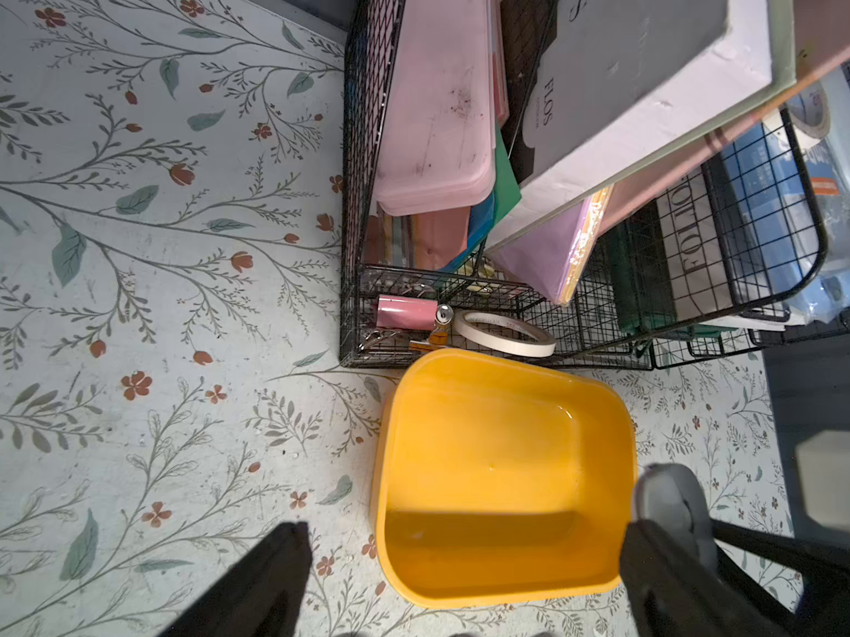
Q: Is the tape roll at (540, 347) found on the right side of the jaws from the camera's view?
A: Yep.
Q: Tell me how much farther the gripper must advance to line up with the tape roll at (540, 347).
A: About 20 cm.
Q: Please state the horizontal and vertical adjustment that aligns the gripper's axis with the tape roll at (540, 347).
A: 6 cm to the right, 6 cm down.
